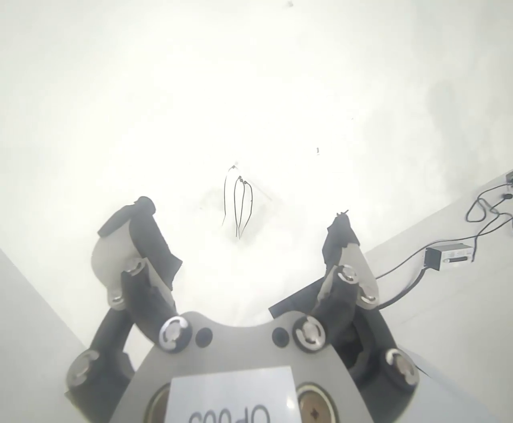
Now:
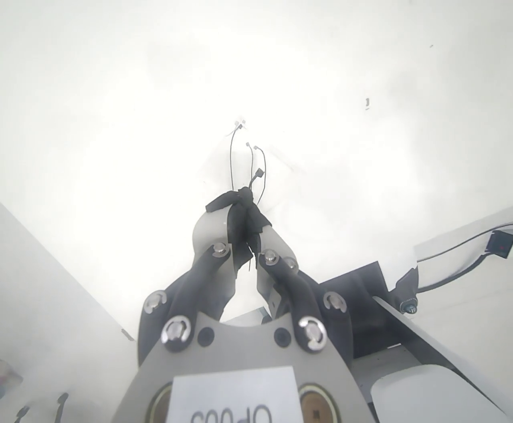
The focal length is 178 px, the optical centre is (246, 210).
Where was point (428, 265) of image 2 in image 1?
[384, 281]
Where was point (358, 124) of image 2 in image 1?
[316, 168]
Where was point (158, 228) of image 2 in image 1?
hidden
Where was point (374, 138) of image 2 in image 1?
[328, 177]
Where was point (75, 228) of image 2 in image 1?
[69, 255]
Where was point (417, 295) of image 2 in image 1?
[381, 310]
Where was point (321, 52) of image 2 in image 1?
[288, 121]
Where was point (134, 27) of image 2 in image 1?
[153, 94]
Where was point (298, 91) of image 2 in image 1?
[274, 144]
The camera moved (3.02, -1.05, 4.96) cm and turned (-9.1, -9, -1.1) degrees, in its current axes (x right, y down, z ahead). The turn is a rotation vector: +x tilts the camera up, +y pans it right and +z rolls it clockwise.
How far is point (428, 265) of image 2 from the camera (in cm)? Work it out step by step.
Same point in image 1: (384, 281)
Lens distortion: small
Without the rotation = (384, 281) rotated by (9.1, 9, 1.1) degrees = (424, 261)
Parallax in x = 424 − 428 = -4 px, too small to triangulate
Estimated depth ≈ 103.3 cm
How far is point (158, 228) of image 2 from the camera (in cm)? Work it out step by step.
Same point in image 1: hidden, so can't triangulate
Estimated depth ≈ 25.9 cm
